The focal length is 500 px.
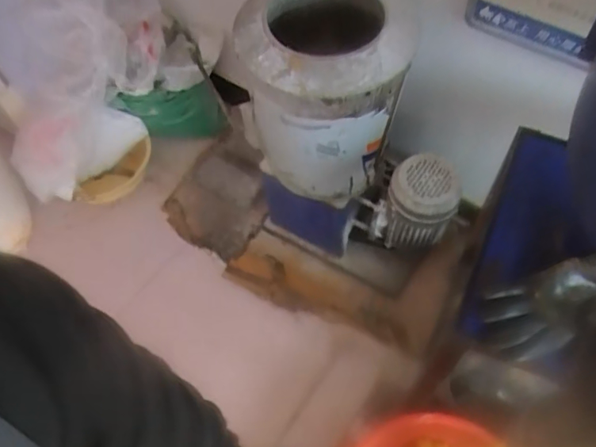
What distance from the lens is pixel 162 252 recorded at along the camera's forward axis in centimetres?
153.9

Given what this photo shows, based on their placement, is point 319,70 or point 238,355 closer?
point 319,70

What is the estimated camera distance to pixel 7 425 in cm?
18.1

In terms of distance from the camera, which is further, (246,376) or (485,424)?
(246,376)

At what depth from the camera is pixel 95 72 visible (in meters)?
1.31

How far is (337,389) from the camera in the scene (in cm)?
135.8

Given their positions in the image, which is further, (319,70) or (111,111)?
(111,111)

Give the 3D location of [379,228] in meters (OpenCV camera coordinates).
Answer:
(0.206, 0.013, 1.257)

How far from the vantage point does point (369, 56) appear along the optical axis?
2.812 ft

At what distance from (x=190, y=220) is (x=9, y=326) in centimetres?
144.8

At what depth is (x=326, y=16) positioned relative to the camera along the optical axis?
1.01m

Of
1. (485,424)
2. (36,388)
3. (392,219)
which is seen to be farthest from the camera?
(392,219)

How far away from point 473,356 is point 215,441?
2.583 ft

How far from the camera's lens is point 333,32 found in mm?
1057

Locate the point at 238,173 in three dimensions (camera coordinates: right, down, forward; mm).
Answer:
(-188, -158, 1611)

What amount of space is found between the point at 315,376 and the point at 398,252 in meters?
0.42

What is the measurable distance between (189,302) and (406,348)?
2.106 ft

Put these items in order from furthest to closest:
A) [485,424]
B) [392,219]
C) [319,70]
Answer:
[392,219] > [485,424] > [319,70]

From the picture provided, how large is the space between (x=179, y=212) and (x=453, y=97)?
866mm

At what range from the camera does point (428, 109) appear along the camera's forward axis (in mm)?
1238

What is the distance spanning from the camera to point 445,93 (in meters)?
1.20

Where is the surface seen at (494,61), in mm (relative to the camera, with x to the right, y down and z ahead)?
(447, -367, 1127)

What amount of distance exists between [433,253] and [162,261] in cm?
80.5
